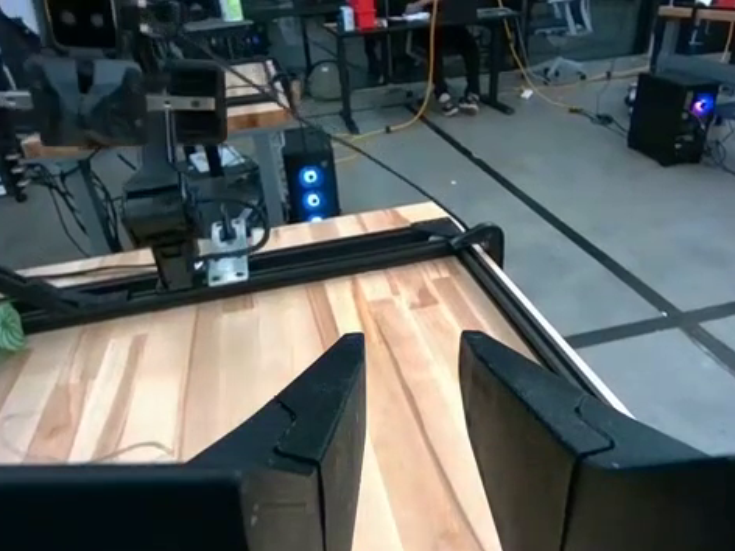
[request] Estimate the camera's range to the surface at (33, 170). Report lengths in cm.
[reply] 159.4cm
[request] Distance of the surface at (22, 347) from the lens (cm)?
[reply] 59.9cm
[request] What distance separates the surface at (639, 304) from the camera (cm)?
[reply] 196.3cm
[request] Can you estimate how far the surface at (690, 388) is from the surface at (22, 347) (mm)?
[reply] 1745mm
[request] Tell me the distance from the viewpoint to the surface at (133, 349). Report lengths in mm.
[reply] 583mm
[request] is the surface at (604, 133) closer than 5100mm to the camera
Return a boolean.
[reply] true
